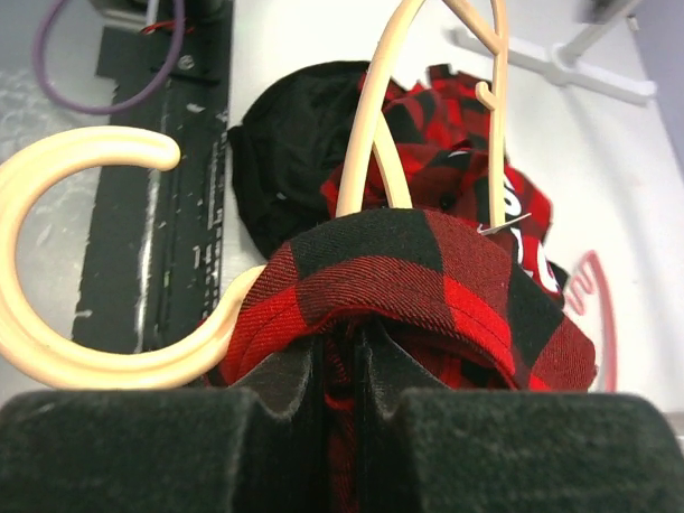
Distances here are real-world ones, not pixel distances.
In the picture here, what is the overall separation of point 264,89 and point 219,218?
169 mm

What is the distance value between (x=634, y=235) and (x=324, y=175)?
1.541ft

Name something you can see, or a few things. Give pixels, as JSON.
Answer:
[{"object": "hanger", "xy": [90, 149]}]

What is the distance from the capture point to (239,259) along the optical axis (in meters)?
0.413

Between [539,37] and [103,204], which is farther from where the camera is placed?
[539,37]

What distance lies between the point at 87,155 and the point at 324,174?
12.34 inches

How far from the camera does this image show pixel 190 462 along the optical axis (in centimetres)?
3.1

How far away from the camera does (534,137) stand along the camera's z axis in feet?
1.997

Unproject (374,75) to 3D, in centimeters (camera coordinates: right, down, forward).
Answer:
(1.1, -6.2, 15.2)

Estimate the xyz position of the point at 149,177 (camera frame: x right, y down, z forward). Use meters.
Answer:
(-0.179, -0.073, 0.409)

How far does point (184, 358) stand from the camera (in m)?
0.106

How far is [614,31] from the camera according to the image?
0.786 meters

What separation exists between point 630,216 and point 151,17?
66.2cm

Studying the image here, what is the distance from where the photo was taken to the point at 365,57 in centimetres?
55.5

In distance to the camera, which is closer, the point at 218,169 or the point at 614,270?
the point at 218,169

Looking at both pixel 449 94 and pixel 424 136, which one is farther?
pixel 449 94

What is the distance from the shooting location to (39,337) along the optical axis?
0.095 meters

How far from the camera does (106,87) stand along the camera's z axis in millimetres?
426
